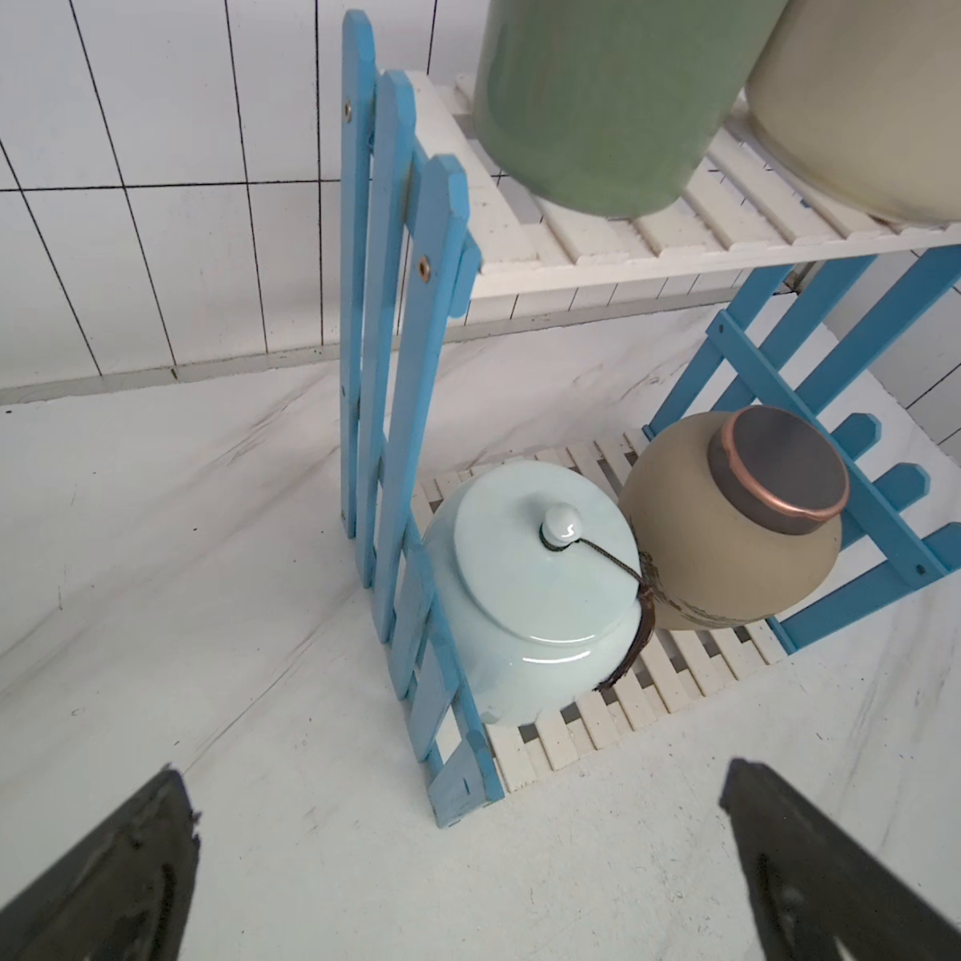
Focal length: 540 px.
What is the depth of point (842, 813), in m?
0.365
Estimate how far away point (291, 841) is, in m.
0.295
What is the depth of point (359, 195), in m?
0.196
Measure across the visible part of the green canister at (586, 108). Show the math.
Actual span ≈ 7.3 cm
Endpoints: (474, 108), (729, 108)
Apparent span = 729 − 474 = 255 px
